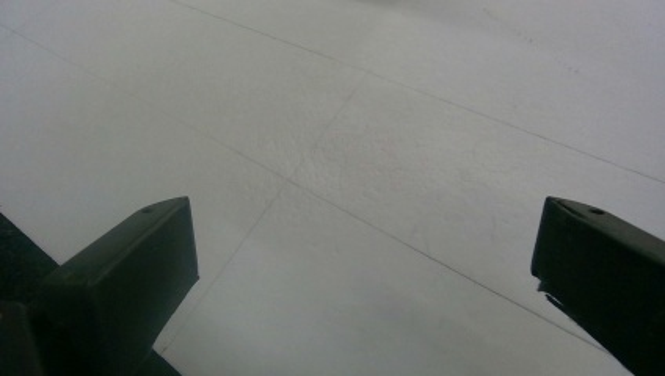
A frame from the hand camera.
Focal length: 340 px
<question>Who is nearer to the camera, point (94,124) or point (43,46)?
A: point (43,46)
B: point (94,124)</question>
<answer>B</answer>
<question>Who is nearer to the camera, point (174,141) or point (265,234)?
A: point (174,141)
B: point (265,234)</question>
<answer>B</answer>
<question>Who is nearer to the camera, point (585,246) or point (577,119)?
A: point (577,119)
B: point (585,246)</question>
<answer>B</answer>
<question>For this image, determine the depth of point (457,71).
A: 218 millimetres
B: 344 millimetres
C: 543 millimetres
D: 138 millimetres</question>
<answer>A</answer>
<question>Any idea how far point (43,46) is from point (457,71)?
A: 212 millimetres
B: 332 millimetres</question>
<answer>B</answer>
